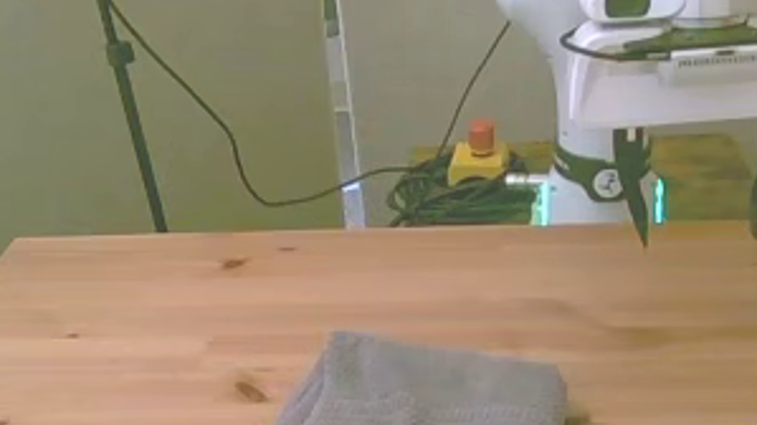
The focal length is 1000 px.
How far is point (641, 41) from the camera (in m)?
0.693
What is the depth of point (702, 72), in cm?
71.0
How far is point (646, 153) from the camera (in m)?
0.745
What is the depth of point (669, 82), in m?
0.714
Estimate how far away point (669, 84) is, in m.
0.715
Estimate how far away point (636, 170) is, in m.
0.751
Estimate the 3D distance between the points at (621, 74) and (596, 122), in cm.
3.8
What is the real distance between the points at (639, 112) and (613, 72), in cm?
3.5
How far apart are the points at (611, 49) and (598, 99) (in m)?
0.037
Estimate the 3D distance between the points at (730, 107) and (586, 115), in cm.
10.4
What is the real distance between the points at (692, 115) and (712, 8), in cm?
8.4
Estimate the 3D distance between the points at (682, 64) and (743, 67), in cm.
4.3
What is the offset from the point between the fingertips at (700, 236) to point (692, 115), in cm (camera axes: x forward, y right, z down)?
-6.2, -2.0, -8.4
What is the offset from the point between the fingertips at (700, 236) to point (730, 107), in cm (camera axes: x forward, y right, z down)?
-6.5, 0.6, -8.9
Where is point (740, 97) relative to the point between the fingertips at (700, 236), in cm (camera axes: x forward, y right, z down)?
-6.8, 1.2, -9.5
